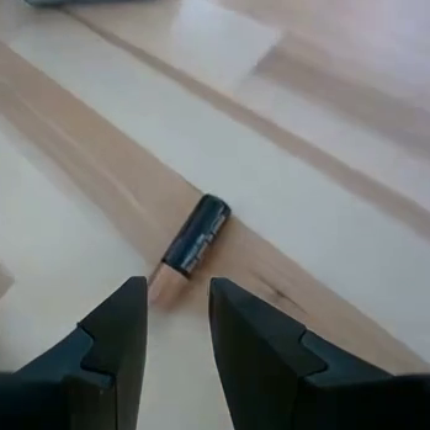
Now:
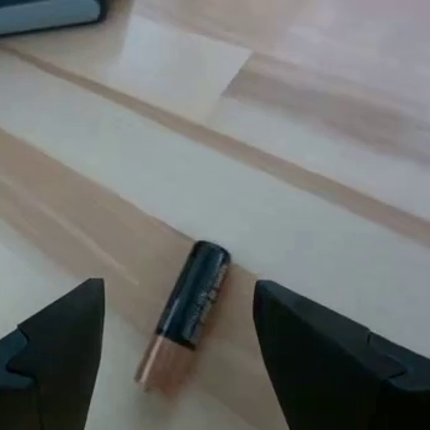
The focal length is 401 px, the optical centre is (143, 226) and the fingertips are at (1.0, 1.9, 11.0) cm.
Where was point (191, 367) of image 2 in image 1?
[185, 291]
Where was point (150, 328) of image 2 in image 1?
[158, 257]
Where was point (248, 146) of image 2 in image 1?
[265, 120]
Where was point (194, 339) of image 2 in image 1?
[190, 270]
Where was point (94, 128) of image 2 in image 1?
[138, 92]
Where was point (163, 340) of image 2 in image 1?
[166, 267]
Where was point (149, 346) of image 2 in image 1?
[155, 270]
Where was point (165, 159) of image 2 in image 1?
[192, 124]
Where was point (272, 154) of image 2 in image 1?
[285, 129]
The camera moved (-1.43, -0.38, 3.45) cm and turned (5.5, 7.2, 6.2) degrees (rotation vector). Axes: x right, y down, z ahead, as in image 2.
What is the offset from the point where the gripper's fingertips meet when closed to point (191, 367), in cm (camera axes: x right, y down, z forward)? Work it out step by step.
In image 1: (185, 291)
Lens distortion: small
Without the rotation = (185, 291) rotated by (-5.5, -7.2, -6.2) degrees = (144, 328)
Disparity in x = 144 − 191 = -47 px
Pixels from centre = 144 − 143 = 1 px
Depth = (focal length × move right − pixels from centre × move ahead) / disparity = (401 × (-1.43) − 1 × 3.45) / (-47) = (-573.43 − 3.45) / (-47) = -576.88 / (-47) = 12.3 cm
Right of the camera = (x − centre x) × depth / focal length = (191 − 143) × 12.3 / 401 = 1.5 cm
Down from the camera = (y − centre y) × depth / focal length = (367 − 226) × 12.3 / 401 = 4.3 cm
Offset = (right, down, depth) − fingertips = (1.5, 4.3, 12.3) − (1.0, 1.9, 11.0) = (0.5, 2.4, 1.3) cm
If I closed now, would that point be between the fingertips? no
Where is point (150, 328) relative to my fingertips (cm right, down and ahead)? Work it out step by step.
In image 1: (158, 257)
Lens distortion: small
Without the rotation = (158, 257) rotated by (-5.5, -7.2, -6.2) degrees = (113, 297)
Disparity in x = 113 − 150 = -37 px
Pixels from centre = 113 − 143 = -30 px
Depth = (focal length × move right − pixels from centre × move ahead) / disparity = (401 × (-1.43) − (-30) × 3.45) / (-37) = (-573.43 − (-103.5)) / (-37) = -469.93 / (-37) = 12.7 cm
Right of the camera = (x − centre x) × depth / focal length = (150 − 143) × 12.7 / 401 = 0.2 cm
Down from the camera = (y − centre y) × depth / focal length = (328 − 226) × 12.7 / 401 = 3.2 cm
Offset = (right, down, depth) − fingertips = (0.2, 3.2, 12.7) − (1.0, 1.9, 11.0) = (-0.8, 1.3, 1.7) cm
If I closed now, would that point be between the fingertips? no
